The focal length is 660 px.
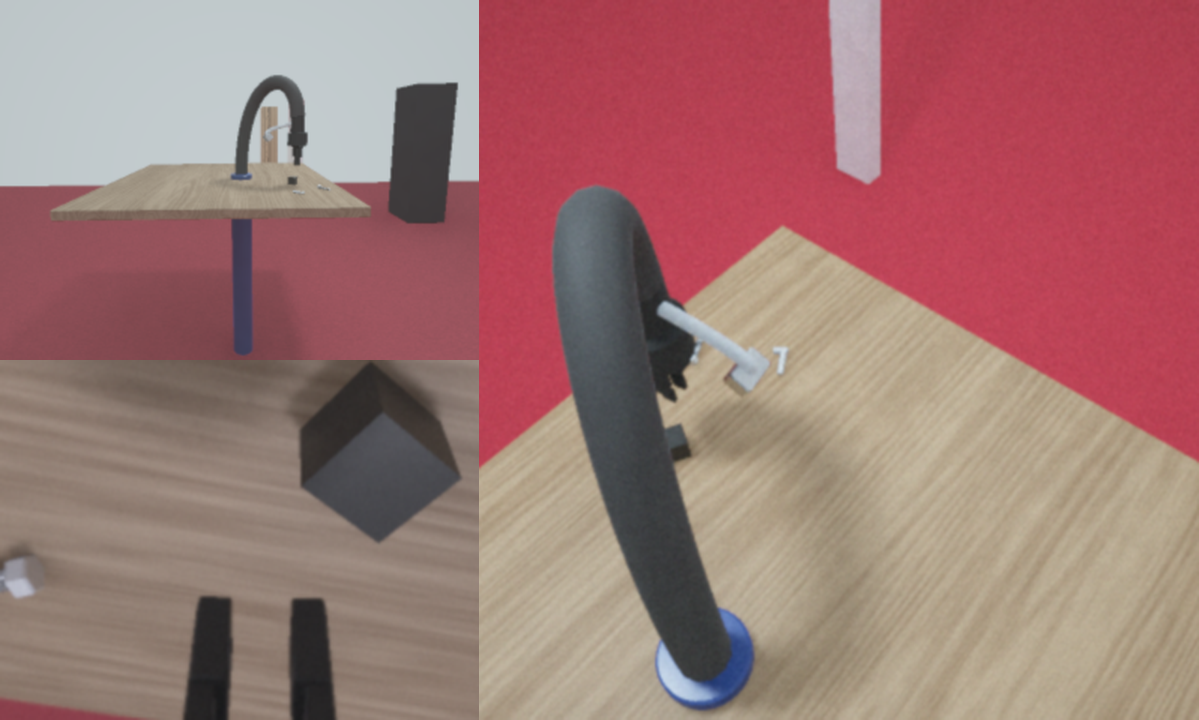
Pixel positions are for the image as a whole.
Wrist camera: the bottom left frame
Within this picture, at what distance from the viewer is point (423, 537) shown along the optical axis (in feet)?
0.702

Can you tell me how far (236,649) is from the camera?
0.254 metres

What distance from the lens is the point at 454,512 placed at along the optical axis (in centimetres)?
20.7

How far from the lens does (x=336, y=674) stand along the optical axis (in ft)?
0.853

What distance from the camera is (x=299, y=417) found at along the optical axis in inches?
7.41

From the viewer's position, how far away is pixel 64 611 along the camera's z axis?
0.245 m

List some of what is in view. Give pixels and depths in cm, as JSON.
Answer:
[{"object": "bolt", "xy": [13, 577], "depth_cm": 21.9}, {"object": "block", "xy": [374, 455], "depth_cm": 16.2}]
